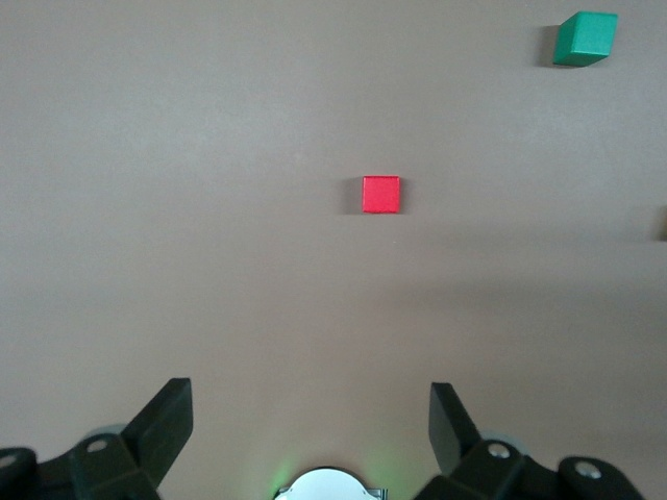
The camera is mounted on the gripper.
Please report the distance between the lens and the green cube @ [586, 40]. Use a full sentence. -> In camera coordinates, the green cube @ [586, 40] has a depth of 503 millimetres.
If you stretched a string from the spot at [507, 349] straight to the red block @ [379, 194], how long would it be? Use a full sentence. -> The direct distance between the spot at [507, 349] and the red block @ [379, 194] works out to 324 millimetres.
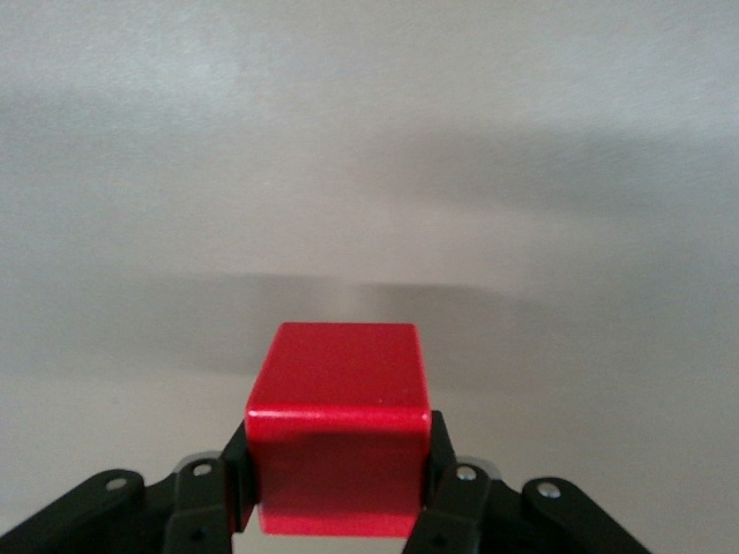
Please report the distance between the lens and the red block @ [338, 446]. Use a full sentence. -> In camera coordinates, the red block @ [338, 446] has a depth of 121 millimetres.
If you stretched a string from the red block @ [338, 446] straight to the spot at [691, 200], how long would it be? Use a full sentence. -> The direct distance between the red block @ [338, 446] and the spot at [691, 200] works out to 194 millimetres.
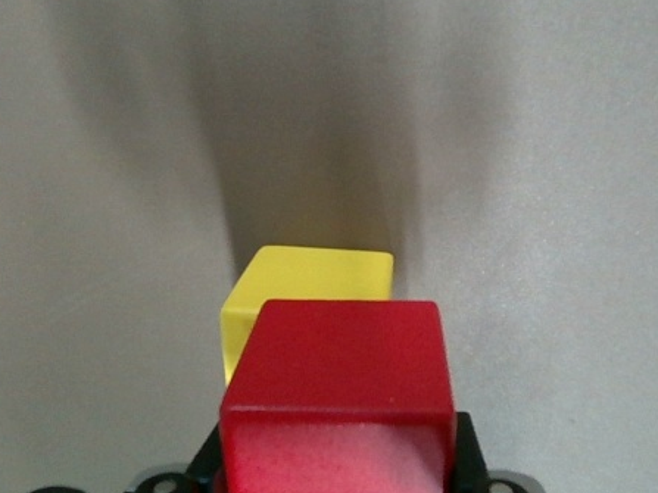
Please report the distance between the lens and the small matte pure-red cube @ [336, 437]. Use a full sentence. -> In camera coordinates, the small matte pure-red cube @ [336, 437] has a depth of 119 millimetres.
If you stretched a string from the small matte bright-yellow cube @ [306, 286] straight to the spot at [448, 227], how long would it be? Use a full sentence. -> The direct distance between the small matte bright-yellow cube @ [306, 286] and the spot at [448, 227] works out to 58 millimetres.
